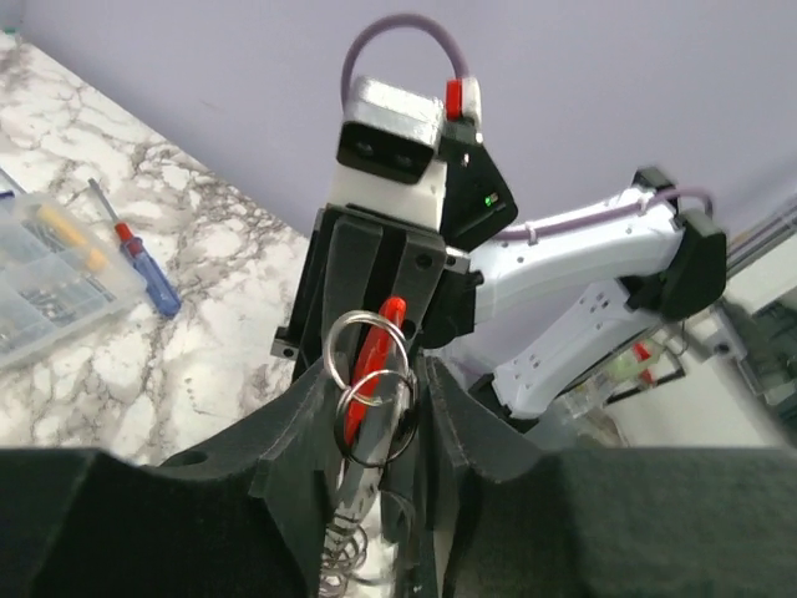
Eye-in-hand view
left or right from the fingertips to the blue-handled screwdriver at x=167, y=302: left
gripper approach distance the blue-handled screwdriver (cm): 25.1
